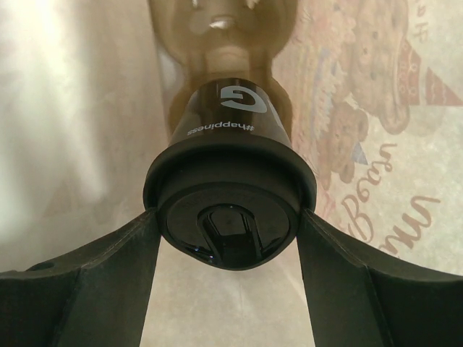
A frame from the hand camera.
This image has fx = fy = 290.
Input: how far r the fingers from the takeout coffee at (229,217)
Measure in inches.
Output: ~0.7 inches
